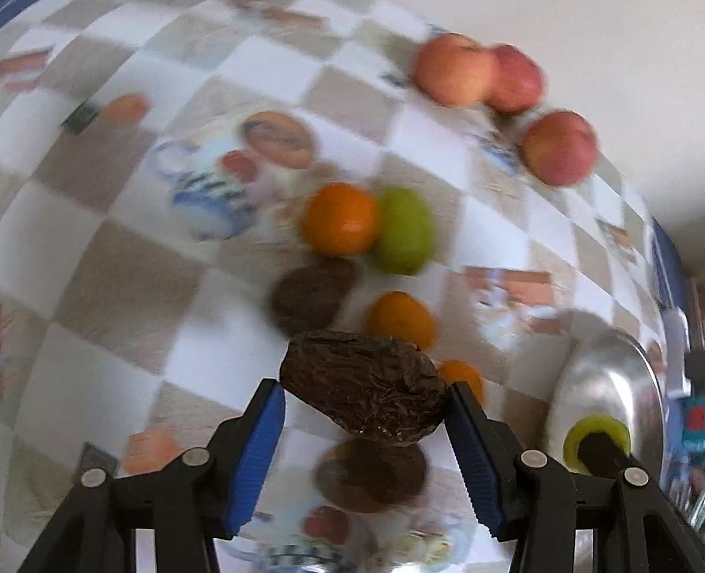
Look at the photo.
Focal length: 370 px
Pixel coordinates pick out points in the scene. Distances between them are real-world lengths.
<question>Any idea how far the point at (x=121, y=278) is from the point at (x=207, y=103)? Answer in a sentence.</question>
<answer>Measured in 3D, the distance from the point at (x=121, y=278) to the point at (x=207, y=103) is 5 in.</answer>
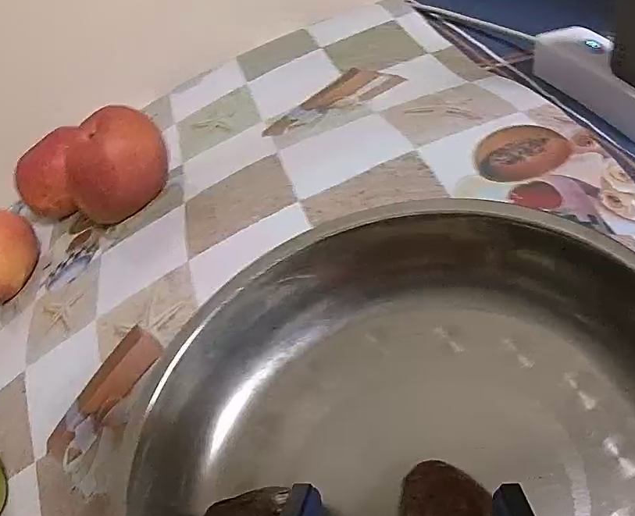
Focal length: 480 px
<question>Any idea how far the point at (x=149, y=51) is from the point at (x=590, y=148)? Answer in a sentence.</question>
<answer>Measured in 3D, the distance from the point at (x=149, y=51) to the point at (x=590, y=148) is 15 in.</answer>
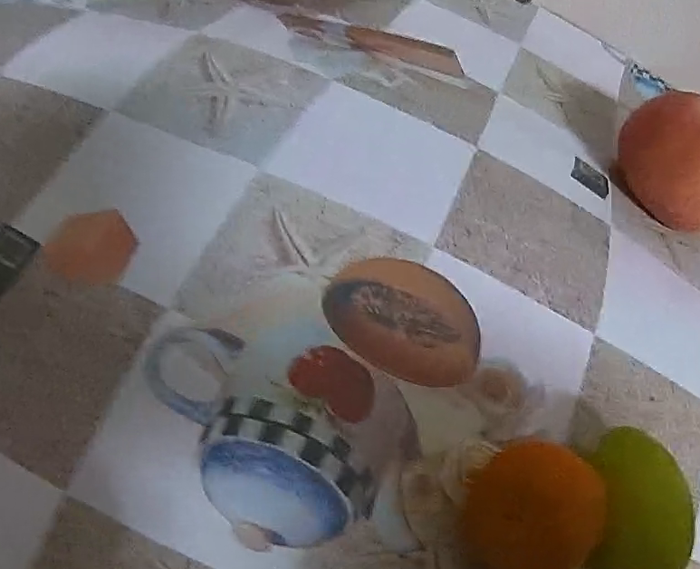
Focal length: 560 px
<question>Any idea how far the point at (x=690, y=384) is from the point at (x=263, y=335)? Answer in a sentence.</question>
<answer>Measured in 3D, the distance from the point at (x=690, y=384) to the point at (x=263, y=335) is 6 in.</answer>
